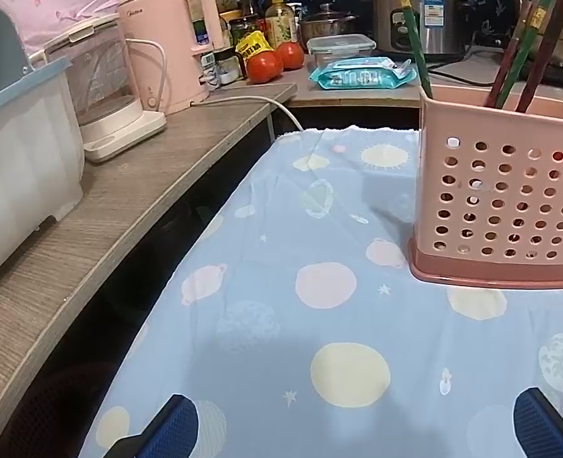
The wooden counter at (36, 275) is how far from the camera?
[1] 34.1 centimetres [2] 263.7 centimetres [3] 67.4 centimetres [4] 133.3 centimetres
[1]
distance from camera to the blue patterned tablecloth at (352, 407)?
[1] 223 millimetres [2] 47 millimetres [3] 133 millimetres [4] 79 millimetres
[1]
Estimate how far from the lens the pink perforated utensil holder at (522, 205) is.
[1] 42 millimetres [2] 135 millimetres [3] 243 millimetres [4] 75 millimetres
[3]
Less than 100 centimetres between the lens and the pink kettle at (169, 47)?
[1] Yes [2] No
[1]
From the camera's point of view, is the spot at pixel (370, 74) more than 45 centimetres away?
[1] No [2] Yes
[2]
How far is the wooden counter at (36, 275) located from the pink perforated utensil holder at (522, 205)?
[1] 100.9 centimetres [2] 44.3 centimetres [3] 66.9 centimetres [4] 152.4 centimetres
[2]
